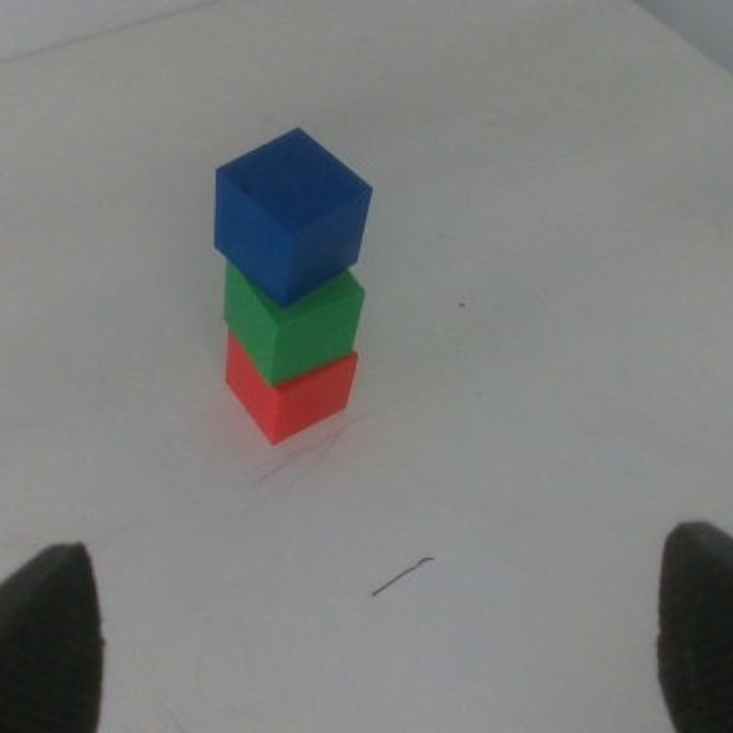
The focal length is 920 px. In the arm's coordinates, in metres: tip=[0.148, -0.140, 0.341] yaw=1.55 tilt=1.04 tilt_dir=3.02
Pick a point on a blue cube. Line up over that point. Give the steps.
Blue cube: pixel (290, 194)
Going straight down, the gripper lands: below the picture
Error right in the picture ~ -0.005 m
Error up in the picture ~ 0.256 m
Picture right, in the arm's axes = (cos(yaw), sin(yaw)) = (cos(1.55), sin(1.55)) = (0.021, 1.000)
Picture up, in the arm's axes = (-sin(yaw), cos(yaw)) = (-1.000, 0.021)
Move = error right * picture right + error up * picture up = -0.005 * (0.021, 1.000) + 0.256 * (-1.000, 0.021) = (-0.256, 0.000) m
New position = tip + move = (0.148, -0.140) + (-0.256, 0.000) = (-0.108, -0.140) m
Distance to move = sqrt((-0.256)**2 + 0.000**2) = 0.256 m
Already lined up (within 0.02 m)? 0.256 >= 0.02, so no
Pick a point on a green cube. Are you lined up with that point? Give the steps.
Green cube: pixel (296, 336)
Going straight down, the gripper lands: below the picture
Error right in the picture ~ 0.005 m
Error up in the picture ~ 0.240 m
Picture right, in the arm's axes = (cos(yaw), sin(yaw)) = (cos(1.55), sin(1.55)) = (0.021, 1.000)
Picture up, in the arm's axes = (-sin(yaw), cos(yaw)) = (-1.000, 0.021)
Move = error right * picture right + error up * picture up = 0.005 * (0.021, 1.000) + 0.240 * (-1.000, 0.021) = (-0.240, 0.010) m
New position = tip + move = (0.148, -0.140) + (-0.240, 0.010) = (-0.092, -0.130) m
Distance to move = sqrt((-0.240)**2 + 0.010**2) = 0.240 m
Lined up (within 0.02 m)? 0.240 >= 0.02, so no
